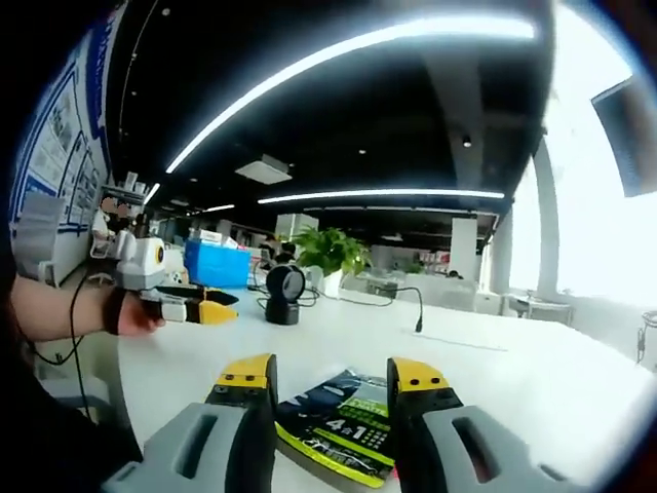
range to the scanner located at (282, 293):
45.6 centimeters
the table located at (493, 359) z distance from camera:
32.6 centimeters
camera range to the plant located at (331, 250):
95.5 centimeters
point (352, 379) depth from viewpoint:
23.4 centimeters
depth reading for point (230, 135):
292.6 centimeters
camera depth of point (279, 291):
45.5 centimeters
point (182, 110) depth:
208.3 centimeters
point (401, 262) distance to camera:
537.9 centimeters
